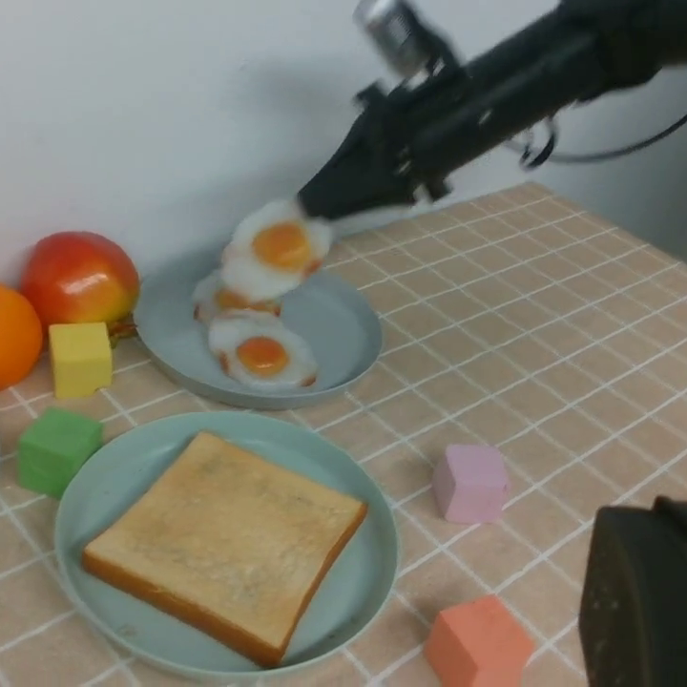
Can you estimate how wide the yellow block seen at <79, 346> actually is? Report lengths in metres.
0.038 metres
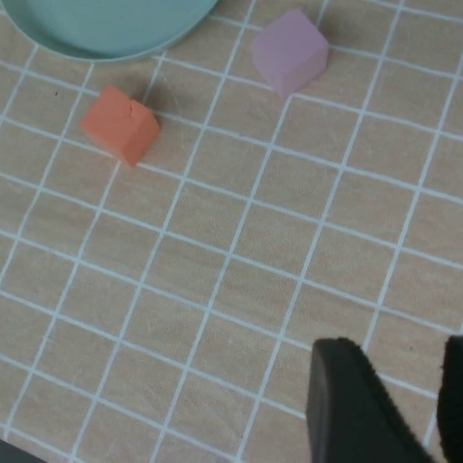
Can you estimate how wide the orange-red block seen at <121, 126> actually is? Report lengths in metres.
0.047 metres
